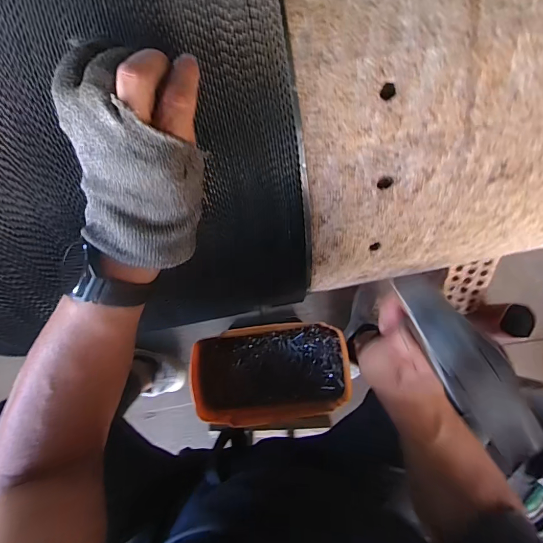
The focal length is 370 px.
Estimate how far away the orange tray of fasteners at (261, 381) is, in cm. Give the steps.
Edges: (189, 384), (349, 364)
True size ~ 22.8 cm
Size in the image = sqrt((349 - 189)**2 + (384 - 364)**2) = 161 px
Distance = focal length * true size / size in the image = 370 * 22.8 / 161 = 52.4 cm
